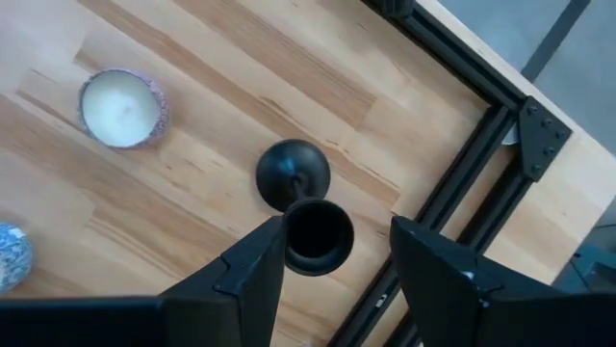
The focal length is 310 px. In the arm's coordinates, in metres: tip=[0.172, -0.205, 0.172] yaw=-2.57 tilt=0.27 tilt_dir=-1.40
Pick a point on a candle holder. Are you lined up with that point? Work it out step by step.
Candle holder: at (294, 174)
Where the gripper would land: (333, 211)
Error right in the image ≈ -0.010 m
Error up in the image ≈ -0.002 m
Image right, in the arm's axes = (cos(yaw), sin(yaw)) = (cos(-2.57), sin(-2.57)) = (-0.841, -0.541)
Image up, in the arm's axes = (-sin(yaw), cos(yaw)) = (0.541, -0.841)
Move = error right × image right + error up × image up = -0.010 × (-0.841, -0.541) + (-0.002) × (0.541, -0.841) = (0.007, 0.007) m
New position = tip + move = (0.172, -0.205) + (0.007, 0.007) = (0.179, -0.198) m
Length of the move = √(0.007² + 0.007²) = 0.010 m
Lined up (within 0.02 m)? 0.010 < 0.02, so yes
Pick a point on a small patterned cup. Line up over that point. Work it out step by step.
Small patterned cup: at (15, 246)
Where the gripper would land: (333, 211)
Error right in the image ≈ -0.233 m
Error up in the image ≈ -0.057 m
Image right, in the arm's axes = (cos(yaw), sin(yaw)) = (cos(-2.57), sin(-2.57)) = (-0.841, -0.541)
Image up, in the arm's axes = (-sin(yaw), cos(yaw)) = (0.541, -0.841)
Move = error right × image right + error up × image up = -0.233 × (-0.841, -0.541) + (-0.057) × (0.541, -0.841) = (0.165, 0.174) m
New position = tip + move = (0.172, -0.205) + (0.165, 0.174) = (0.337, -0.031) m
Length of the move = √(0.165² + 0.174²) = 0.240 m
Lined up before the move (within 0.02 m)? 0.240 ≥ 0.02, so no
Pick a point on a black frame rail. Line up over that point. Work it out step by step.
Black frame rail: at (516, 111)
Where the gripper would land: (333, 211)
Error right in the image ≈ 0.205 m
Error up in the image ≈ 0.057 m
Image right, in the arm's axes = (cos(yaw), sin(yaw)) = (cos(-2.57), sin(-2.57)) = (-0.841, -0.541)
Image up, in the arm's axes = (-sin(yaw), cos(yaw)) = (0.541, -0.841)
Move = error right × image right + error up × image up = 0.205 × (-0.841, -0.541) + 0.057 × (0.541, -0.841) = (-0.142, -0.159) m
New position = tip + move = (0.172, -0.205) + (-0.142, -0.159) = (0.030, -0.364) m
Length of the move = √((-0.142)² + (-0.159)²) = 0.213 m
Lined up before the move (within 0.02 m)? 0.213 ≥ 0.02, so no
